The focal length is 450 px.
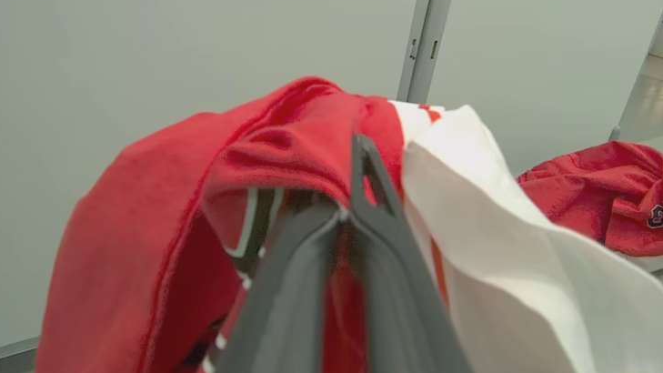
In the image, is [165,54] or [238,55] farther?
[238,55]

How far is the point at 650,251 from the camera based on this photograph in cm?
45.7

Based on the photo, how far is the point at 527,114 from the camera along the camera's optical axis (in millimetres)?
1081

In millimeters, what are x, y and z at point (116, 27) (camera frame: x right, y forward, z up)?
(-247, 491, 182)

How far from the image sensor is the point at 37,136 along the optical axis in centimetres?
50.3

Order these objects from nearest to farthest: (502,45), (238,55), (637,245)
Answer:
(637,245)
(238,55)
(502,45)

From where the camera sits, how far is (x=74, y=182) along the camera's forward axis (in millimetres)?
554

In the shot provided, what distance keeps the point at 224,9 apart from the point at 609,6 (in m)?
1.014

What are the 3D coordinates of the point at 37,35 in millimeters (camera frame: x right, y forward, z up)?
(-312, 450, 159)

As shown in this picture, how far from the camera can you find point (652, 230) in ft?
1.525

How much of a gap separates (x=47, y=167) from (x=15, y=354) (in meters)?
0.285

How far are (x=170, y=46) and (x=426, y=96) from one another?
0.484m

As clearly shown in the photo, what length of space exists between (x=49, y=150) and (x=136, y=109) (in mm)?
108

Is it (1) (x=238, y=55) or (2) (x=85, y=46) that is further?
(1) (x=238, y=55)

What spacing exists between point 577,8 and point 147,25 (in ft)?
3.152

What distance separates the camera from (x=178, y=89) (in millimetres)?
570

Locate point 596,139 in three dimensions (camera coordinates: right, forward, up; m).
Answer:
(0.820, 1.367, 0.144)

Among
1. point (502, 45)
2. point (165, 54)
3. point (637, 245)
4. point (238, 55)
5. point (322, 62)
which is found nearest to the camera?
point (637, 245)

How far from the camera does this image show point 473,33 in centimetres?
83.6

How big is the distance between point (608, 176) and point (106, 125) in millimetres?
580

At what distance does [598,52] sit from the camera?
1140 millimetres

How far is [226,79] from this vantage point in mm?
601
